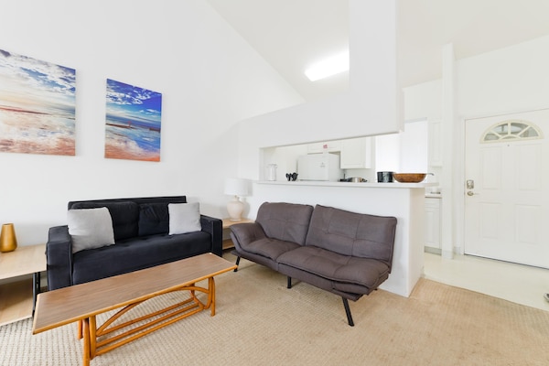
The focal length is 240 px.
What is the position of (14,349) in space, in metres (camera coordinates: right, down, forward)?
(-1.70, 1.09, 1.52)

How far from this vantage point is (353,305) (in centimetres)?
215

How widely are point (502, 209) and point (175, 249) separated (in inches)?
167

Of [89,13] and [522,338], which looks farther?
[89,13]

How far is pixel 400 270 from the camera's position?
236cm

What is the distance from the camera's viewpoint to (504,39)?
3.08m

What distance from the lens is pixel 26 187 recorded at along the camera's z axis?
2.31m

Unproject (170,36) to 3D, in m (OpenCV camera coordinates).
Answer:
(-1.47, -2.07, 3.27)

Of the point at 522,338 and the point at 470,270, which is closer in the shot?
the point at 522,338

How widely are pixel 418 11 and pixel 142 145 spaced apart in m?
3.85

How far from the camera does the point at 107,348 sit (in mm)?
1508

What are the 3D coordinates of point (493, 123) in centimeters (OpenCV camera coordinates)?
(303, -83, 331)

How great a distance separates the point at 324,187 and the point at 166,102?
8.09 ft

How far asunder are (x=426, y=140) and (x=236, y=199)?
3338mm

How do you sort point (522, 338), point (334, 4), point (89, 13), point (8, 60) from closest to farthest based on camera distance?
point (522, 338) < point (8, 60) < point (89, 13) < point (334, 4)

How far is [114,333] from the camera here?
170 cm

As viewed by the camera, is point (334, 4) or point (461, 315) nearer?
point (461, 315)

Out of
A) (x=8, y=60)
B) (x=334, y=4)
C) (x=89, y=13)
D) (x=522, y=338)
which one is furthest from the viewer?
(x=334, y=4)

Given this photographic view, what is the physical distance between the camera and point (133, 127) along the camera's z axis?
2.98m

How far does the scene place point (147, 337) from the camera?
1.67 m

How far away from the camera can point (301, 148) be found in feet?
17.0

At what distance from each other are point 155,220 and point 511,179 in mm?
4666

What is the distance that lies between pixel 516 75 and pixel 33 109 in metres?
5.68
